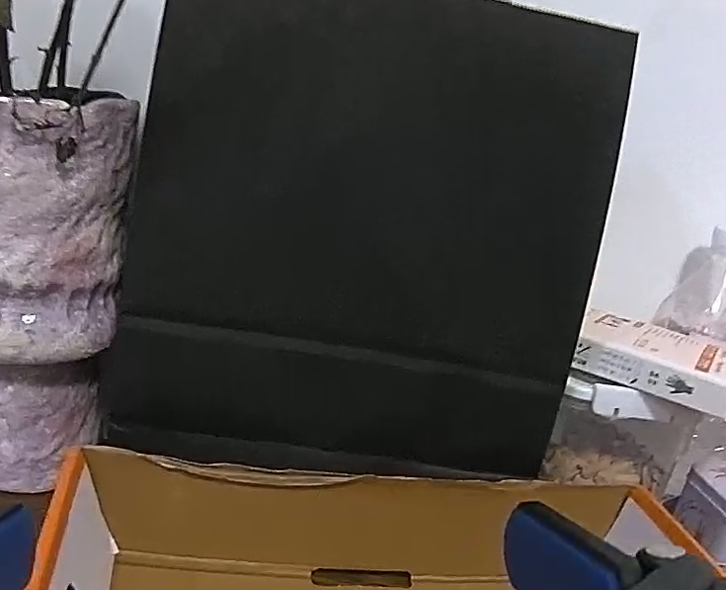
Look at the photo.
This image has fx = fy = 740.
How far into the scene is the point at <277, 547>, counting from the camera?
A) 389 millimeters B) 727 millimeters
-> A
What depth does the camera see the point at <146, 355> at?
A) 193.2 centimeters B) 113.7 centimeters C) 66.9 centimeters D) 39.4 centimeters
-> D
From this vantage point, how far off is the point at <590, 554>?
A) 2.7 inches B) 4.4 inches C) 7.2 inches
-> B
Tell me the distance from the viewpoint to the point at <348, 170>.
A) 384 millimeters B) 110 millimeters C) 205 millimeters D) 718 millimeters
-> A
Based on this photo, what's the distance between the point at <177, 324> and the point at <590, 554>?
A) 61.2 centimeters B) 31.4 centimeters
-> B
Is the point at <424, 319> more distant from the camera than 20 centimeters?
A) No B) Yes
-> B
